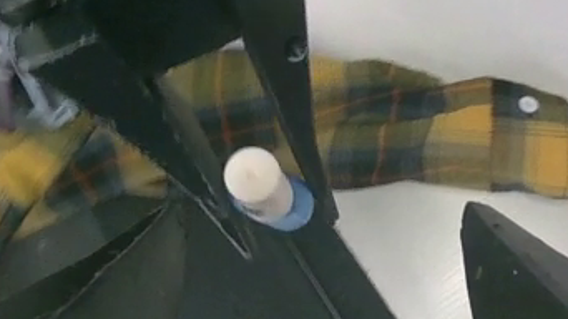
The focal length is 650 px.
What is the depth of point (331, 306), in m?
0.481
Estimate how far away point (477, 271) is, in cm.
13.3
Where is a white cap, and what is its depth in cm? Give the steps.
Location: (254, 178)
Opposite edges: (234, 198), (282, 171)
Span in pixels = sqrt((282 - 234)^2 + (198 - 171)^2) = 55 px
True span ≈ 1.5 cm
Depth = focal length * true span / span in pixels = 650 * 1.5 / 55 = 17.7 cm
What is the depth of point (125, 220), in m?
0.532
